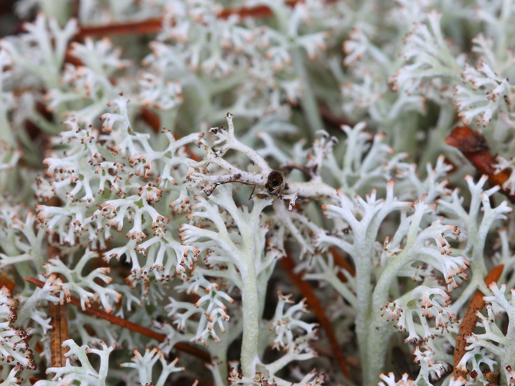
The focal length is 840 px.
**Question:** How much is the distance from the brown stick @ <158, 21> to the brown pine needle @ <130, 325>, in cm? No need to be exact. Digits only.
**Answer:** 3

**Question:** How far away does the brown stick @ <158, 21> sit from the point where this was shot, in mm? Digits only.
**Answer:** 83

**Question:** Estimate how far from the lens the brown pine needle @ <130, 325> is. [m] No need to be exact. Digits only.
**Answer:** 0.07

